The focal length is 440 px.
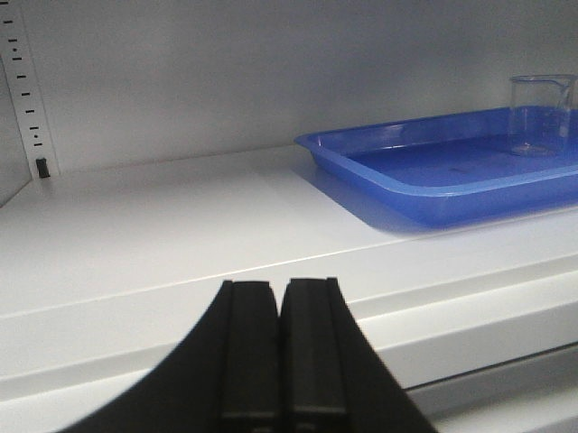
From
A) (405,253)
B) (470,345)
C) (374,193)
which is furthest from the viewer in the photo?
(374,193)

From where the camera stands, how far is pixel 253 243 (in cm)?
30.4

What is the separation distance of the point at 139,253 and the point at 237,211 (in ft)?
0.300

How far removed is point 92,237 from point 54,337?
13.1 cm

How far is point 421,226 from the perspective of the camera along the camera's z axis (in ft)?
0.990

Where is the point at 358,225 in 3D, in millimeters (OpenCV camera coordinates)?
(57, 20, 315)

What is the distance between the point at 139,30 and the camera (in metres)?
0.536

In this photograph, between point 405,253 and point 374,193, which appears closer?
point 405,253

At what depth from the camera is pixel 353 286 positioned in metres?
0.242

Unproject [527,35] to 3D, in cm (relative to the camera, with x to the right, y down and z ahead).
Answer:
(37.2, -24.0, 67.1)

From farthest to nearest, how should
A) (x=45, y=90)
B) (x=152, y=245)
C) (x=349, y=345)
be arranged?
1. (x=45, y=90)
2. (x=152, y=245)
3. (x=349, y=345)

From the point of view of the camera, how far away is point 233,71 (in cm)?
57.6

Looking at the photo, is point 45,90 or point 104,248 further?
point 45,90

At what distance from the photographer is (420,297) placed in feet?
0.770

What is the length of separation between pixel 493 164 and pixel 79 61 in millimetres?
470

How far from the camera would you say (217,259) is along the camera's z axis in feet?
0.936

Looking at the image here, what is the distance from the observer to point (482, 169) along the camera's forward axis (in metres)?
0.427

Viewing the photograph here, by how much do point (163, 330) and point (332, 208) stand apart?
0.581 ft

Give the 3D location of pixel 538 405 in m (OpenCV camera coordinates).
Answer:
(0.143, 0.115, 0.247)

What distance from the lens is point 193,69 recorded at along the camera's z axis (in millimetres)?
563

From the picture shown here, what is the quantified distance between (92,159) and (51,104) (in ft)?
0.255

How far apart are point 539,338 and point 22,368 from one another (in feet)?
0.822
